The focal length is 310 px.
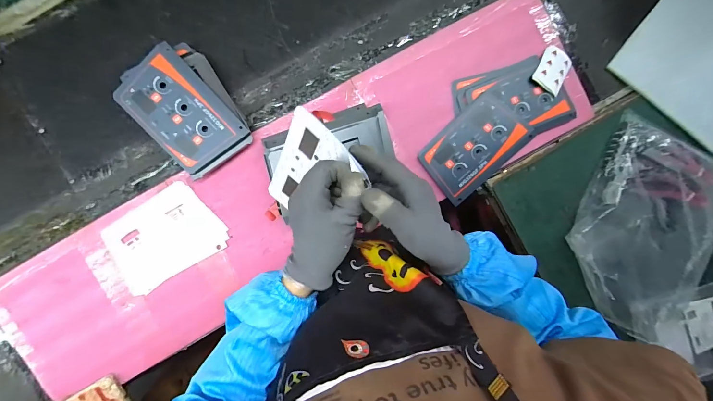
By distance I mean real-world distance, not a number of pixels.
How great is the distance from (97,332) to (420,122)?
724 mm

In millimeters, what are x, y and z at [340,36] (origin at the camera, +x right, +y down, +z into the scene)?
(-29, -307, 584)

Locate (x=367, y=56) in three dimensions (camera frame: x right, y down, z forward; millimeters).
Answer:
(20, -270, 588)

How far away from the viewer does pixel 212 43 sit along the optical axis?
0.567 m

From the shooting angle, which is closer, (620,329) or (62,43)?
(62,43)

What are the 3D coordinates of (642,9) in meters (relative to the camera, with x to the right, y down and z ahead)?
(0.551, -0.367, 0.602)

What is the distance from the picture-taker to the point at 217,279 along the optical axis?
0.584 meters

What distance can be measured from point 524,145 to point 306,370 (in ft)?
1.779

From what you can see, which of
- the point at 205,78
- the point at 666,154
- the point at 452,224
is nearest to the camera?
the point at 205,78

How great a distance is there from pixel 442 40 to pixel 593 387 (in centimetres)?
57.2

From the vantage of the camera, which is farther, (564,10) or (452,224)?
(452,224)

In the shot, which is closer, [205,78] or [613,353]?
[613,353]

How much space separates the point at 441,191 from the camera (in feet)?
1.970

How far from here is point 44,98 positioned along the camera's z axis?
557mm

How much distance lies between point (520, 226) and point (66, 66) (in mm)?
882

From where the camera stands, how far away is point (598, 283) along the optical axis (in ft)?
2.050

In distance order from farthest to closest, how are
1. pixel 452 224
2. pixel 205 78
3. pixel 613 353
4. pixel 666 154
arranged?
pixel 452 224 > pixel 666 154 > pixel 205 78 > pixel 613 353

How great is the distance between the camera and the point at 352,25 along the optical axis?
0.584 m

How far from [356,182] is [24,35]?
69.5 centimetres

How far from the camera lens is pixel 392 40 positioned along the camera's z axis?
589mm

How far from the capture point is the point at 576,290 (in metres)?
0.623

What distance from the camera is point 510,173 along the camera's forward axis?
0.615 metres

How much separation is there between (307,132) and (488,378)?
289 millimetres
